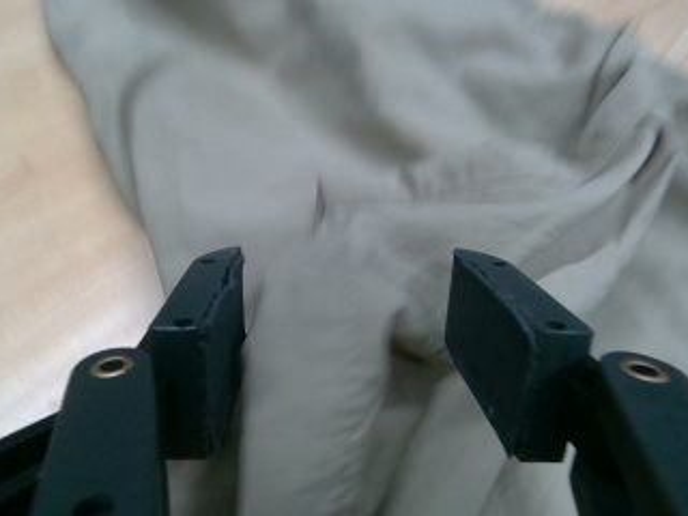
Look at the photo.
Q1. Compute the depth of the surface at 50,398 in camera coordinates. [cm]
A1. Approx. 15.1 cm.

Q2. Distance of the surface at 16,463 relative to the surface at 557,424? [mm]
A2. Approx. 80 mm.

